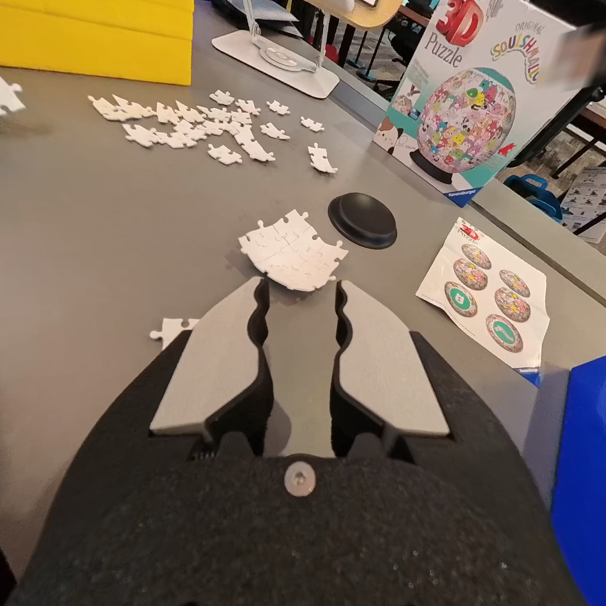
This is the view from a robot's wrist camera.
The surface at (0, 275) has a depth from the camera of 16.7 cm.
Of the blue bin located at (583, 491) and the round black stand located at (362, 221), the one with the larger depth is the round black stand.
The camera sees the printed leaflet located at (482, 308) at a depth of 29.1 cm.
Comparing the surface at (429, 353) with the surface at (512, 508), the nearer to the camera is the surface at (512, 508).
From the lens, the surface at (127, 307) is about 17.9 cm away.
